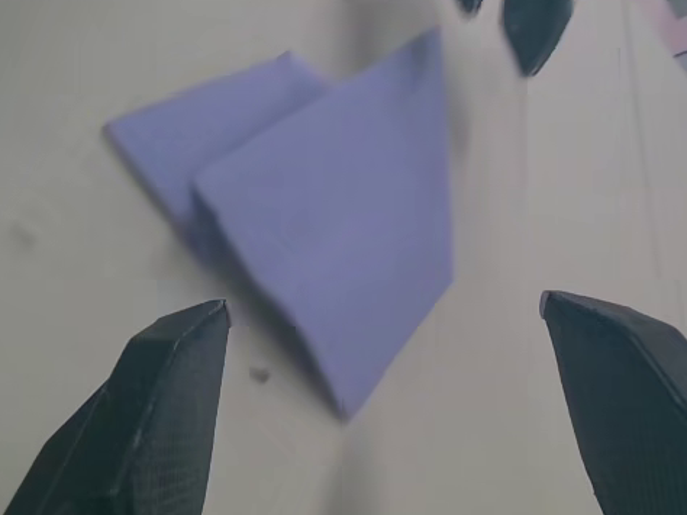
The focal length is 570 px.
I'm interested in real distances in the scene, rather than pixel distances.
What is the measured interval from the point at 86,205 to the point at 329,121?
90mm

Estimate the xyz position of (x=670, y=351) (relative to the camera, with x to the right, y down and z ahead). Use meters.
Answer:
(0.041, 0.012, 0.071)

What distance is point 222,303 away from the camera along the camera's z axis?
0.10 m

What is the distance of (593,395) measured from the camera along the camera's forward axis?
8.4 centimetres

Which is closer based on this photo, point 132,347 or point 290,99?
point 132,347

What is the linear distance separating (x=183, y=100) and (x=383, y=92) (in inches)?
3.49

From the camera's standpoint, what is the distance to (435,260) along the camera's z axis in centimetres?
20.0

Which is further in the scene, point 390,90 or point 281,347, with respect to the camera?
point 390,90

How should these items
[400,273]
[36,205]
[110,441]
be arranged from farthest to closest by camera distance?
[400,273], [36,205], [110,441]

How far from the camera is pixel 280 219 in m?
0.16

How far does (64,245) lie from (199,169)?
4.2 cm

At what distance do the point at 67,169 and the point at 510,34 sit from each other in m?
0.16

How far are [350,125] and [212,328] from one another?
0.405ft

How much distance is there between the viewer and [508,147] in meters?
0.28

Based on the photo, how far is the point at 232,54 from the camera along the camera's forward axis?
7.04 inches

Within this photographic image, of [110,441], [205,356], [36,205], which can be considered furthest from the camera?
[36,205]

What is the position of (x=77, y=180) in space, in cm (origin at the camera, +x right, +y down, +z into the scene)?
(-6.2, -1.8, 13.2)

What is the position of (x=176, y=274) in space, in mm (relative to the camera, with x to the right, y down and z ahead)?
(-40, 4, 137)

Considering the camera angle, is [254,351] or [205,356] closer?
[205,356]

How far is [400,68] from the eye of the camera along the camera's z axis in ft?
0.77

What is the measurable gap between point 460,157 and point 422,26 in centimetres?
7.0

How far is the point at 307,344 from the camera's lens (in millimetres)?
148

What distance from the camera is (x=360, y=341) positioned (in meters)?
0.16
